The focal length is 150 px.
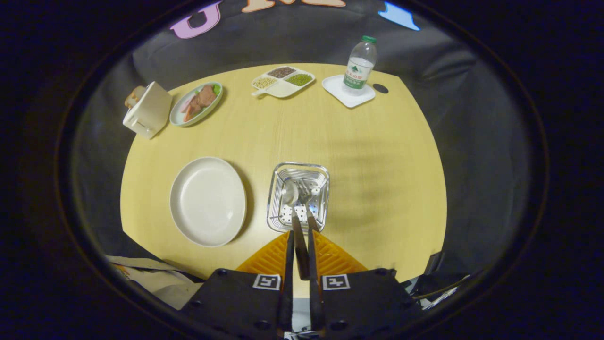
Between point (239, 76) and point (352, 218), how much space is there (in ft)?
2.071

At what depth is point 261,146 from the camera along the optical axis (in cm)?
33.6

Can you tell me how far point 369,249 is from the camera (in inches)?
11.15

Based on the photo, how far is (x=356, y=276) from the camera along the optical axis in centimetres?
6.3

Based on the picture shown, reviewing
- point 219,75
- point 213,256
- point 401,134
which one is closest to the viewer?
point 213,256

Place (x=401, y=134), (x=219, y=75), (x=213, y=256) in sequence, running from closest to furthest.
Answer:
(x=213, y=256), (x=401, y=134), (x=219, y=75)

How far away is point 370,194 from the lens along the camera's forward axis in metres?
0.309

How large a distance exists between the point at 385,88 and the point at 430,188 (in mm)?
378

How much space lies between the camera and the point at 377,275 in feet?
0.198

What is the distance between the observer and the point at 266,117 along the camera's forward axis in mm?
356

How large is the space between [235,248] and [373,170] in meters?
0.369

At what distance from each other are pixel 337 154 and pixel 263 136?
0.579 ft

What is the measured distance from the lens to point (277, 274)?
75 mm

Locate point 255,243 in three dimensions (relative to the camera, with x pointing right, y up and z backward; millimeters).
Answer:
(-107, -167, -291)

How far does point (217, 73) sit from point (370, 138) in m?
0.707

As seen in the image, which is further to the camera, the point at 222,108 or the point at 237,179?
the point at 222,108

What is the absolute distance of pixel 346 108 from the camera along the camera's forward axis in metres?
0.360

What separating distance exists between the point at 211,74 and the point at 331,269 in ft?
2.727

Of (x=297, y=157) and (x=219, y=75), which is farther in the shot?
(x=219, y=75)

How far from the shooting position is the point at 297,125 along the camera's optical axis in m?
0.347

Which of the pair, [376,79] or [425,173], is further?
[376,79]

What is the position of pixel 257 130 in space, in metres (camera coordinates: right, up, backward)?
(-0.115, 0.128, -0.347)

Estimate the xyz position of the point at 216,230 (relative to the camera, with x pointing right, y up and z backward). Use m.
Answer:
(-0.195, -0.137, -0.281)
